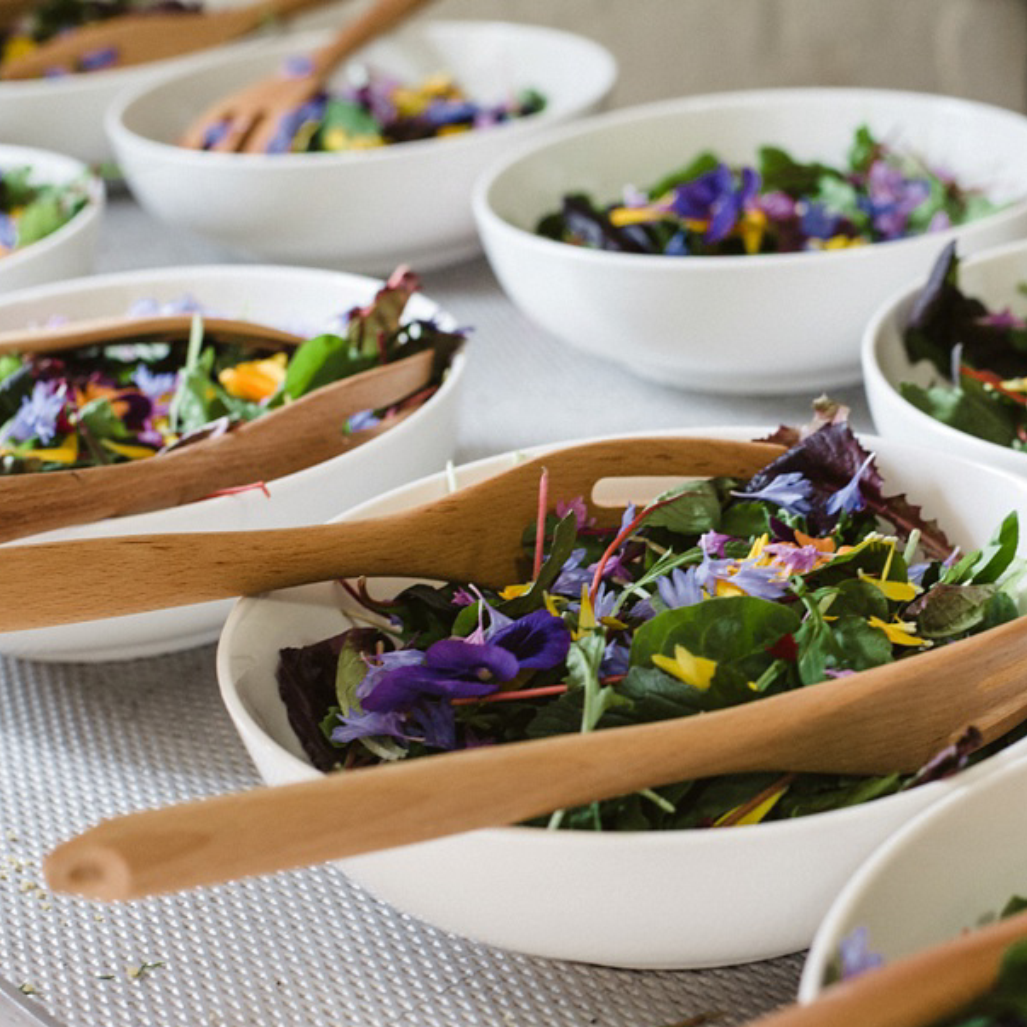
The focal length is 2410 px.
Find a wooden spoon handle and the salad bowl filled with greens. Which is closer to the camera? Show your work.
Wooden spoon handle: pixel (384, 808), depth ~ 59.8 cm
Salad bowl filled with greens: pixel (654, 661), depth ~ 69.7 cm
Depths: 59.8 < 69.7
Closer to the camera: wooden spoon handle
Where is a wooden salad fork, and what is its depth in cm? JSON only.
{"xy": [591, 763], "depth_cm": 62.3}
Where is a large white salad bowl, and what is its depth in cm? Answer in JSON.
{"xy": [673, 867], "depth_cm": 62.2}
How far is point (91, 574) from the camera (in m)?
0.72
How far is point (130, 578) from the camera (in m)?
0.73
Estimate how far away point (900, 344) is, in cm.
96.0
